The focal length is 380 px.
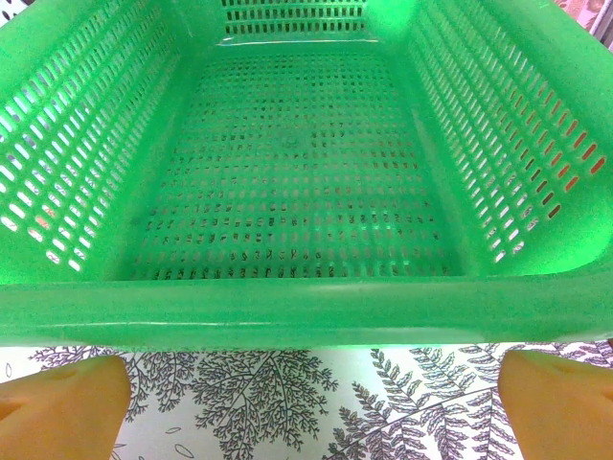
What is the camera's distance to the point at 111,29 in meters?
0.239

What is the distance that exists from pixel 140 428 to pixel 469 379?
0.466 feet

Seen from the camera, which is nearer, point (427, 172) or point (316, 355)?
point (316, 355)

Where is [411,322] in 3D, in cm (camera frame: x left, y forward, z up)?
(-2.2, 8.0, -2.0)

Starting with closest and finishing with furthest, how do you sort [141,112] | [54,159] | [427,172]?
[54,159] < [427,172] < [141,112]

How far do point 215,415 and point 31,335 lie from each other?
0.094 m

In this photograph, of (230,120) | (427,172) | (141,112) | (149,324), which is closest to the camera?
(149,324)

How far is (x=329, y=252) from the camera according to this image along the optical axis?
0.203 m

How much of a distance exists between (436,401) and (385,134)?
0.591ft

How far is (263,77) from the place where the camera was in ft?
1.073

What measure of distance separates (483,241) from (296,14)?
28.3cm

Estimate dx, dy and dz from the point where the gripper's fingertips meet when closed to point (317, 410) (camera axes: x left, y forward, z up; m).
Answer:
(-0.002, 0.064, -0.041)

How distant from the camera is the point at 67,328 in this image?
3.21 inches

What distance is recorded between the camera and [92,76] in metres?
0.216

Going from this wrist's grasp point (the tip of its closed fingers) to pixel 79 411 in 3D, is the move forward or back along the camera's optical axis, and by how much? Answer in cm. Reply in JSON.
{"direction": "back", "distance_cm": 1.7}

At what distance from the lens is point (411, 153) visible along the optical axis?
254 mm

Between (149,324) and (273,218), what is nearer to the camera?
(149,324)

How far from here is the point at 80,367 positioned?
84 millimetres

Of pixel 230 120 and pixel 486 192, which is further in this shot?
pixel 230 120

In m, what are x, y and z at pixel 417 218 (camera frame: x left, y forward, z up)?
(-0.063, 0.217, 0.007)

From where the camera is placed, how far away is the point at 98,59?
0.222m

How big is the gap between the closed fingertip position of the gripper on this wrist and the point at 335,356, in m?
0.082

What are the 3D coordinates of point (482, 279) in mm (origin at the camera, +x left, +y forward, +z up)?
(-40, 86, -11)

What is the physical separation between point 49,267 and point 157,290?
4.59 inches

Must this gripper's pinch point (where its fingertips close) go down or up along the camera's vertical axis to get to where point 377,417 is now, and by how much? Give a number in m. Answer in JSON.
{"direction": "down", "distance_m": 0.043}

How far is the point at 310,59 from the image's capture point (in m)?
0.346

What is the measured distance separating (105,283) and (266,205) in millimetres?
144
